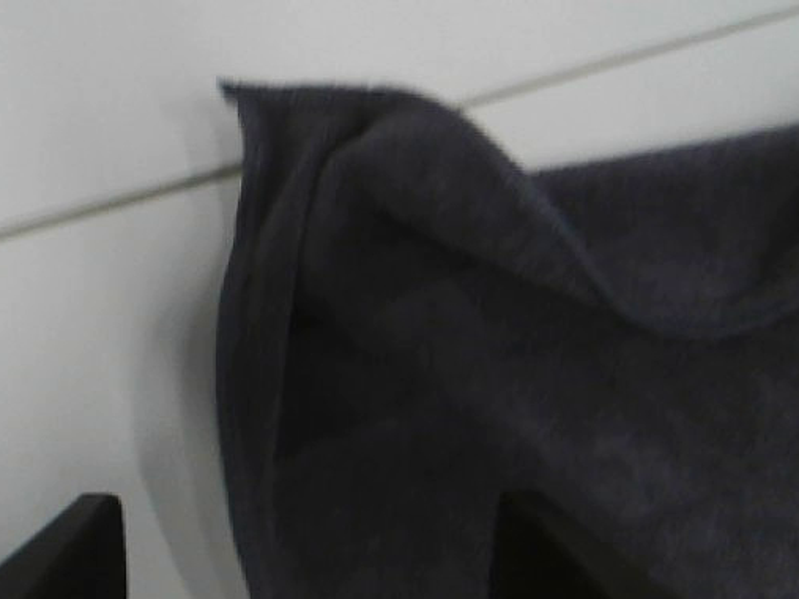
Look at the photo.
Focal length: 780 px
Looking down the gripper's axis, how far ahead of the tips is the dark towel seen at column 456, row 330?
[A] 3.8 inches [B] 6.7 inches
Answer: A
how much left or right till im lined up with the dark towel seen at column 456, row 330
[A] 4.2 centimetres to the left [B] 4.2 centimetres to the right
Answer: B
